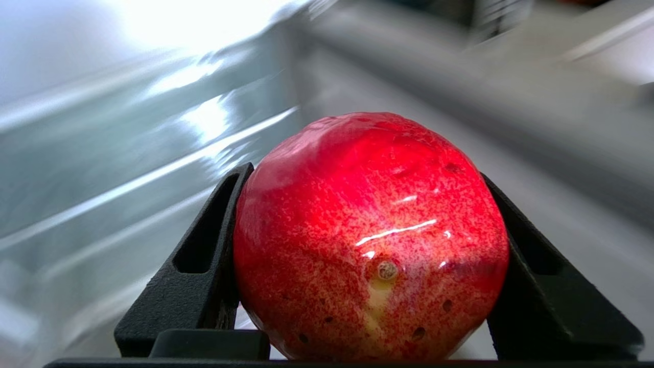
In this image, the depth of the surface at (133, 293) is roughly 21 inches.
